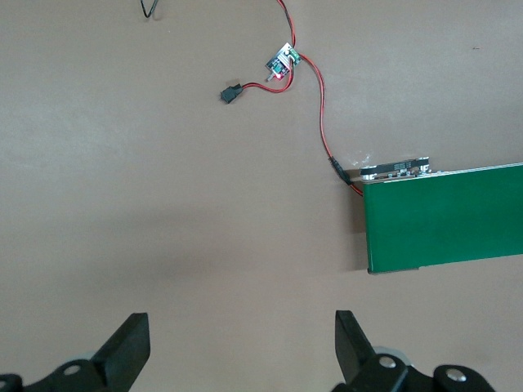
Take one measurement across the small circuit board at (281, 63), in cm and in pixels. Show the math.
Actual size: about 6.0 cm
Endpoints: (268, 77), (294, 51)
Apparent size = sqrt((294 - 268)^2 + (77 - 51)^2) = 37 px
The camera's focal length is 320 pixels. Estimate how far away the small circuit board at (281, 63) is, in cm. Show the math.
Distance = focal length * actual size / apparent size = 320 * 6.0 / 37 = 51.9 cm
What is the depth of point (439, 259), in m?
0.510
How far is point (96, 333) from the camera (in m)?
0.614
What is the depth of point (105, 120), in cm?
54.6
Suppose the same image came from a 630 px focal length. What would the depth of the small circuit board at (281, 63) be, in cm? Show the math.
Distance = focal length * actual size / apparent size = 630 * 6.0 / 37 = 102.2 cm
